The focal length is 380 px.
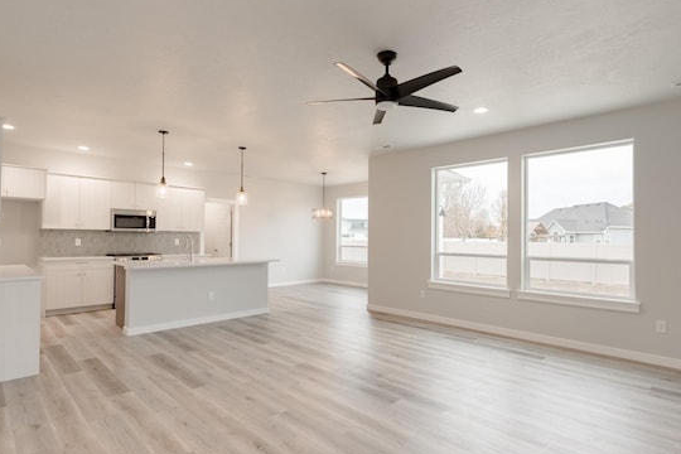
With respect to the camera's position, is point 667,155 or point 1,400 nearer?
point 1,400

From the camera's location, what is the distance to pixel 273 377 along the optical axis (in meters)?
3.48

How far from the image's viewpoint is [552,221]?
4.71m

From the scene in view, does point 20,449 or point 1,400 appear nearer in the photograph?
point 20,449

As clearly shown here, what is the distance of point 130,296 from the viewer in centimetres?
506

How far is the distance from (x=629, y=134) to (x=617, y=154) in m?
0.27

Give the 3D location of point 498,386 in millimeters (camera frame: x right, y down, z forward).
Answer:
(1382, 1392, 3224)

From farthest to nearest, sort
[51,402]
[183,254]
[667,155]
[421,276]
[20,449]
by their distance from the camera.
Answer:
[183,254], [421,276], [667,155], [51,402], [20,449]

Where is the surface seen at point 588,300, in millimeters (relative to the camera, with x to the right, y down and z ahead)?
(2874, 858, 4257)

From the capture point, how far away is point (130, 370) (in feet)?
12.2

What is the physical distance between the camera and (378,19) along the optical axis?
98.8 inches

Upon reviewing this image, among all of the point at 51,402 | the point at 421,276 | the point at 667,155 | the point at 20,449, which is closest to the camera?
the point at 20,449

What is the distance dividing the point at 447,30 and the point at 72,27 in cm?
258

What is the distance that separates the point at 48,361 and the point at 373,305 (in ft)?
14.5

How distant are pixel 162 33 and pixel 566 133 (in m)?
4.35

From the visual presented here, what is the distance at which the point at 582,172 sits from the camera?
4510 millimetres

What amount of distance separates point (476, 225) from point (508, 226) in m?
0.60

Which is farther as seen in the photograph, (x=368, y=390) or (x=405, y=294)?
(x=405, y=294)

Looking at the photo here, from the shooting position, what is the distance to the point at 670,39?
8.61 feet

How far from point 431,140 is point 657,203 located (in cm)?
282

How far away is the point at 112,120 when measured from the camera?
4805 mm

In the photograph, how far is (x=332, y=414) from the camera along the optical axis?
2765 millimetres

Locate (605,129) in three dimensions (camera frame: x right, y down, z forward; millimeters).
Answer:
(3006, -1102, 4184)
